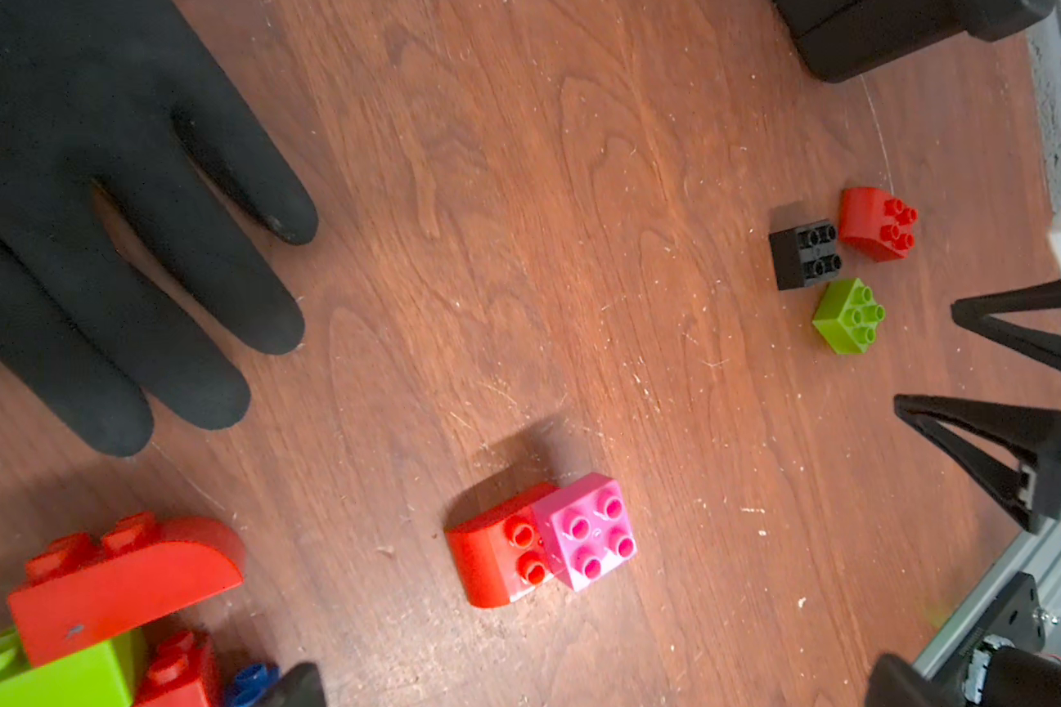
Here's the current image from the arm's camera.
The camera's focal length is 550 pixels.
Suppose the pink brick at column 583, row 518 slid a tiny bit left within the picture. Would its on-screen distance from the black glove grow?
no
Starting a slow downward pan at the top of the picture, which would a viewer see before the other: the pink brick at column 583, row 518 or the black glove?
the black glove
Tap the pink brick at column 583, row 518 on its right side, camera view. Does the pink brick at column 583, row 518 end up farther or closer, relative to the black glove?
closer
